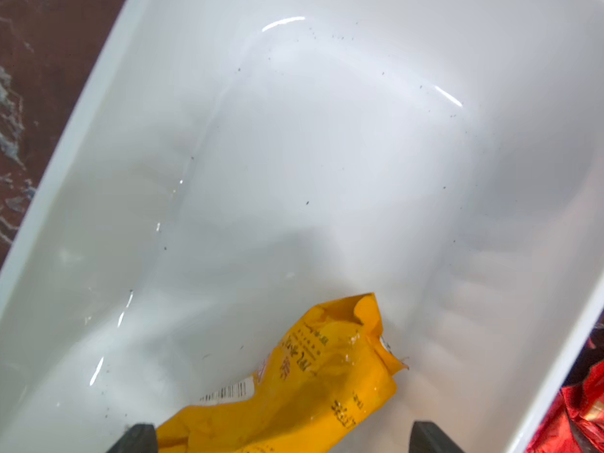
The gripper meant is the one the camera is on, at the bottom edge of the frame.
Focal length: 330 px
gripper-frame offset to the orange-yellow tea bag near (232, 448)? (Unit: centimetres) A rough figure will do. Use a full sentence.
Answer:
The TCP reaches the orange-yellow tea bag after a tool-frame translation of 2 cm left, 3 cm down and 2 cm forward.
